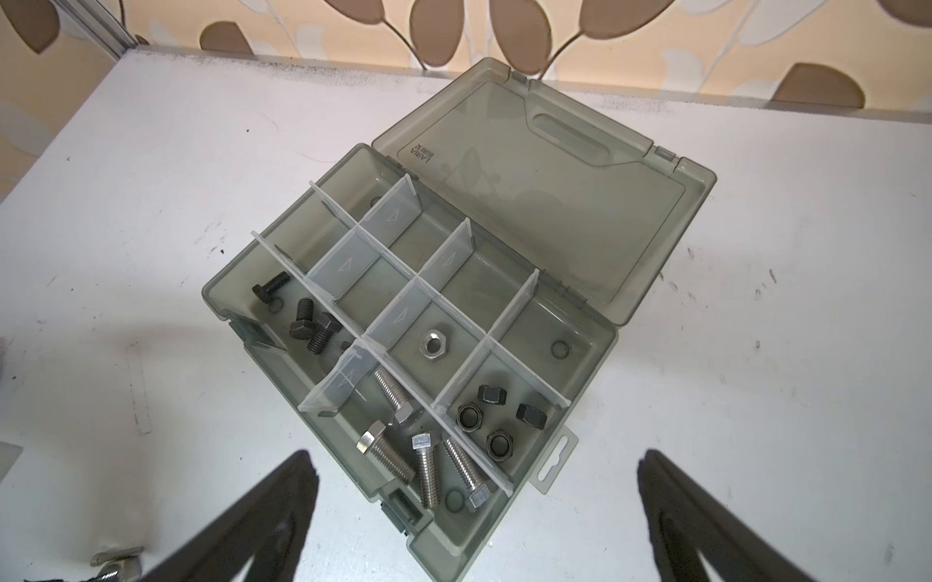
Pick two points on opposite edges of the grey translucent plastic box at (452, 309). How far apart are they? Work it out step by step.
True size ≈ 40.7 cm
Edge pixels: (321, 441), (632, 130)
Size in the image = √((632 − 321)² + (441 − 130)²) = 440 px
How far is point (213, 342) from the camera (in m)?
0.32
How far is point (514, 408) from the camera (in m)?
0.27
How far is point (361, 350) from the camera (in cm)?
25.7
